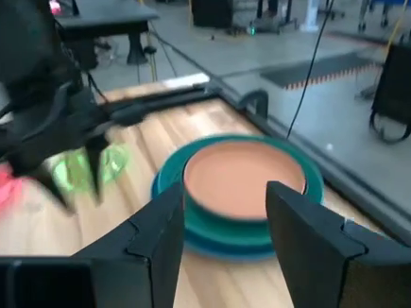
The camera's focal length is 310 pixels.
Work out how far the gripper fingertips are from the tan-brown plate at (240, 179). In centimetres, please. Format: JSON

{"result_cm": 39.7}

